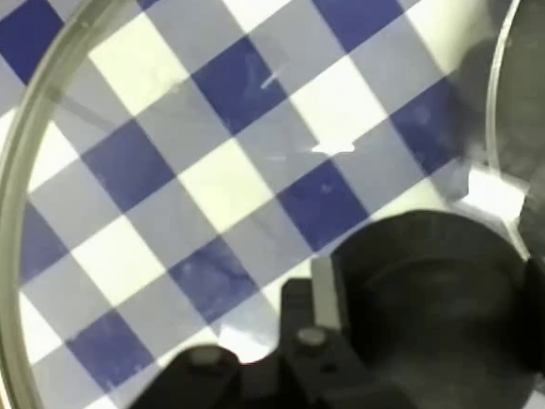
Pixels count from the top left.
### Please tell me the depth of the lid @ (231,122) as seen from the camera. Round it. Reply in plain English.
I'd say 41cm.

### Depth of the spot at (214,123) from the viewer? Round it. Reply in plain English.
Maybe 41cm.

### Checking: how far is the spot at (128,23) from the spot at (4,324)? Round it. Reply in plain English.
roughly 24cm

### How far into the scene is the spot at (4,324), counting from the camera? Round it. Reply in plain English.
The spot at (4,324) sits about 21cm away.

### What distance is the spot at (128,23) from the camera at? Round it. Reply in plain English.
Maybe 40cm.

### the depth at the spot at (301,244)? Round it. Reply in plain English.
Maybe 42cm.

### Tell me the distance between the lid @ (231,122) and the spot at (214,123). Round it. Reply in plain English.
The distance is about 1cm.

